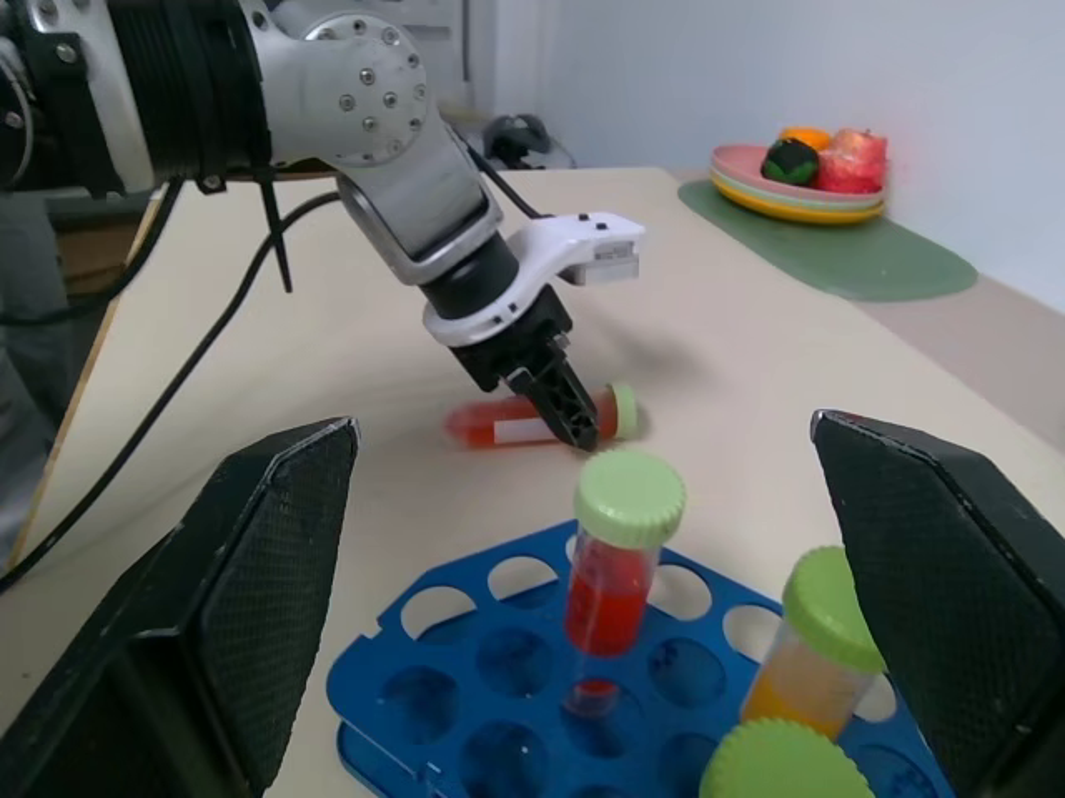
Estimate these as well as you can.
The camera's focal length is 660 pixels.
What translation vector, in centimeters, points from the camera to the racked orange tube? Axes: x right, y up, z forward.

[-1.1, -1.4, 36.1]

